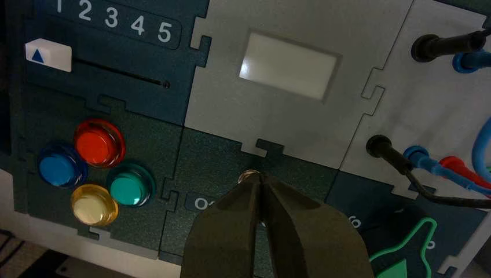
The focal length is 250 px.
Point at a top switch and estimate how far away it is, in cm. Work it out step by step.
Pixel: (48, 53)
Endpoints: (46, 65), (52, 41)
Size in pixels = √((52 - 46)² + (65 - 41)²) = 25 px
True size ≈ 1.3 cm
Distance = focal length · true size / size in pixels = 250 · 1.3 / 25 = 13.0 cm
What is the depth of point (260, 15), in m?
0.123
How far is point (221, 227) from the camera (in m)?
0.076
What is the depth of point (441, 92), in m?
0.129
